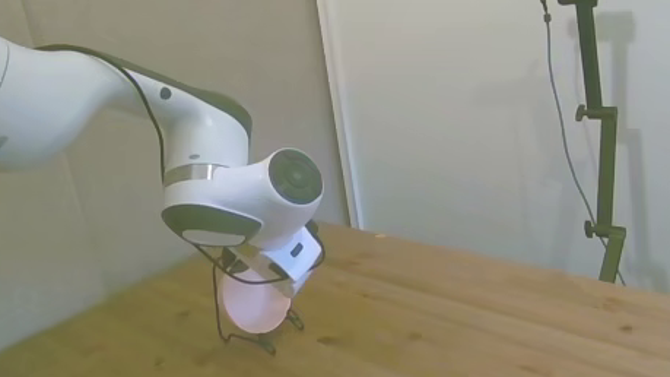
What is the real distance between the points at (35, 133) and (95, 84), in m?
0.084
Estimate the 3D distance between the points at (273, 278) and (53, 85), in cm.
41.8
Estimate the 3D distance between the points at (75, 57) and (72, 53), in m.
0.009
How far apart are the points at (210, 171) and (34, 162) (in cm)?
18.1
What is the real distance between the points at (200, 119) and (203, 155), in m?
0.047
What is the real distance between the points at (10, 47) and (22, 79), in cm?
3.2
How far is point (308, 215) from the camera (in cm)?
66.6
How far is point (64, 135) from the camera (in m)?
0.496
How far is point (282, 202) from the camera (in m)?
0.628
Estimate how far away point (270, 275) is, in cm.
80.6
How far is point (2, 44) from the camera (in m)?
0.462
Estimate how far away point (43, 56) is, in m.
0.497
